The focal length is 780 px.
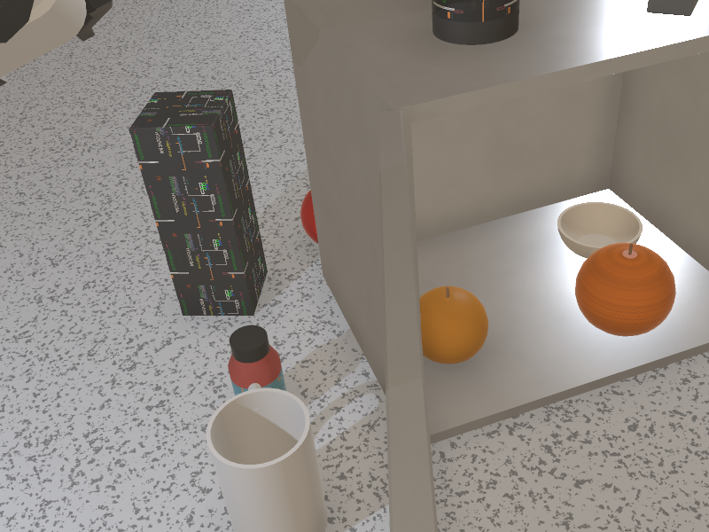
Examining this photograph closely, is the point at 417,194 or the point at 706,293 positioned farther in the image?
the point at 417,194

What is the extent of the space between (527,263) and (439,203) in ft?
0.359

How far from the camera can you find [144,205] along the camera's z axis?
3.136 feet

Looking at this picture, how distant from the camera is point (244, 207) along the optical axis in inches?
29.04

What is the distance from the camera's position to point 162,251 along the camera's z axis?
34.38 inches

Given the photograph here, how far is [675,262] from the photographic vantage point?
2.497 feet

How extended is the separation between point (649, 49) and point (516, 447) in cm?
31.1

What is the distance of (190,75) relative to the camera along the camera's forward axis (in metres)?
1.265

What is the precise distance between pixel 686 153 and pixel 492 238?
203mm

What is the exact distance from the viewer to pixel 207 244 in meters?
0.721

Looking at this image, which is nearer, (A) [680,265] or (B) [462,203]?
(A) [680,265]

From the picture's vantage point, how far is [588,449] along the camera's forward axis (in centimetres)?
60.7

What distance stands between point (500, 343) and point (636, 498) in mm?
177

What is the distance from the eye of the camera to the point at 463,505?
1.890 ft

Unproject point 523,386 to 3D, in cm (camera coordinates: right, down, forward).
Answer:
(14.0, 10.0, 65.0)

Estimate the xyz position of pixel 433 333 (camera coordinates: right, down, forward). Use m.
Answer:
(0.065, 0.056, 0.643)

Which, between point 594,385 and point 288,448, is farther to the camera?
point 594,385
